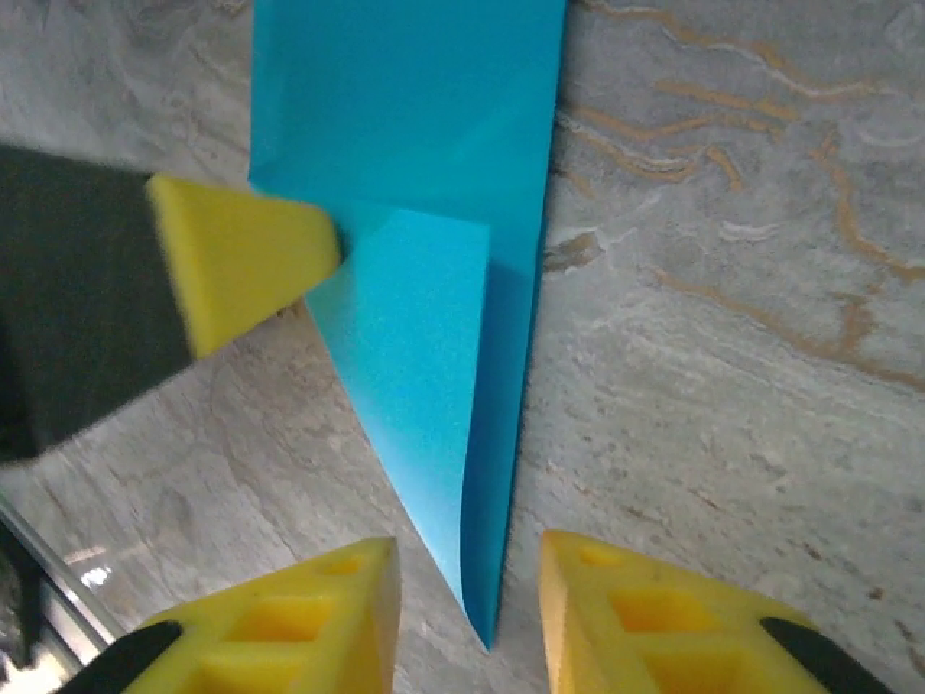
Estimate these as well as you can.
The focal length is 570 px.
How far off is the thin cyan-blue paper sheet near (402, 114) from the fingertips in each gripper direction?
left 1.5 cm / up 6.5 cm / forward 6.8 cm
